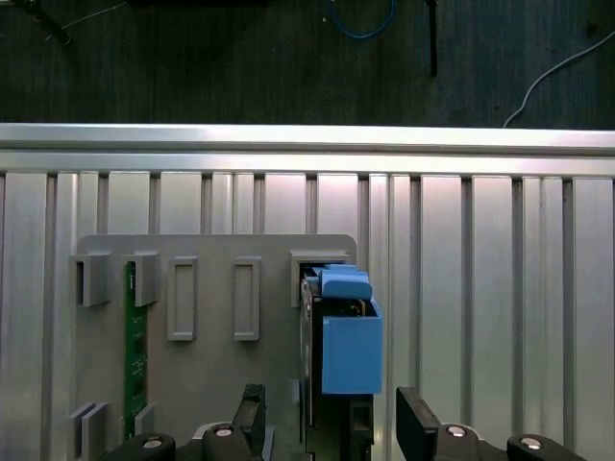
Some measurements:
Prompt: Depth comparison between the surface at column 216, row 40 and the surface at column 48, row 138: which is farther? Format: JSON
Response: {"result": "surface at column 216, row 40"}

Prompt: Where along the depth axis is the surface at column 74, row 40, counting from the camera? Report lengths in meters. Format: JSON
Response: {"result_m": 1.112}

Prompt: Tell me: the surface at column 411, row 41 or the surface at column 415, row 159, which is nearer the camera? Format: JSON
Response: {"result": "surface at column 415, row 159"}

